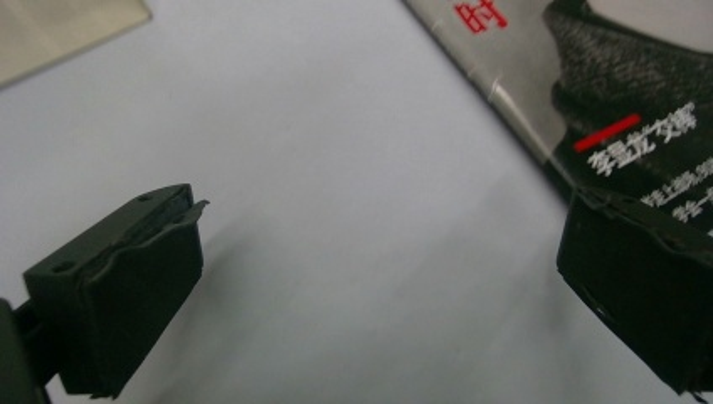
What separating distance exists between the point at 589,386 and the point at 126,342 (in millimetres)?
109

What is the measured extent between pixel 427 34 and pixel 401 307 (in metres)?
0.10

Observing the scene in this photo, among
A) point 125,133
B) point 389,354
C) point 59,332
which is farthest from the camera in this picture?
point 125,133

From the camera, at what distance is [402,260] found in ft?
0.34

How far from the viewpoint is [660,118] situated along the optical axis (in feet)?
0.39

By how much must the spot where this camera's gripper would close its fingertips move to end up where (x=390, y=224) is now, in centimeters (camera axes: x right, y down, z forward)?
(0.0, 0.5, -0.3)

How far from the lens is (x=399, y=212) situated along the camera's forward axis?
110mm

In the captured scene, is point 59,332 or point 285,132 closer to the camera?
point 59,332

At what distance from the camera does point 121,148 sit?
11.5 centimetres

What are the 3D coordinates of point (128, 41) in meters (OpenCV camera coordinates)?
(-0.082, -0.058, 0.130)

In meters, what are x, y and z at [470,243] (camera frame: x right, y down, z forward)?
(0.033, 0.012, 0.108)

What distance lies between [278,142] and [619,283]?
96 millimetres

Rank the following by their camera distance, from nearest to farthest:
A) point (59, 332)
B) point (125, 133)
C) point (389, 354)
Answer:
1. point (59, 332)
2. point (389, 354)
3. point (125, 133)

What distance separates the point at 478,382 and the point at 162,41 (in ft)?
0.49

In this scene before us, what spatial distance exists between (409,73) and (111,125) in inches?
3.97

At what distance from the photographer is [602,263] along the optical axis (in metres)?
0.07

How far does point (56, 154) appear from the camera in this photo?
0.11 metres

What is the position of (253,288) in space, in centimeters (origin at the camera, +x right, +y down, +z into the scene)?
(-2.9, 2.4, 10.1)

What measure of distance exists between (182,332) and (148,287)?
35 millimetres

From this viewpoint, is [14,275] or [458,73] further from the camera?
[458,73]

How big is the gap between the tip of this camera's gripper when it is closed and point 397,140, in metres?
0.02

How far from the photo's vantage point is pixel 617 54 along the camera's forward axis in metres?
0.13

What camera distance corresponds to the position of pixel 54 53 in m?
0.13

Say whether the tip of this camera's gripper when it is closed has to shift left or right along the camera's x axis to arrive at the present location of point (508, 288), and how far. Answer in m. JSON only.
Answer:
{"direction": "right", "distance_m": 0.033}

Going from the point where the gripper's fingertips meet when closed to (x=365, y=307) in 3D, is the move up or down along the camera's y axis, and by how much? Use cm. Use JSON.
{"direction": "down", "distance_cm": 2.7}

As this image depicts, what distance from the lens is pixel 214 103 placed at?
0.400 feet
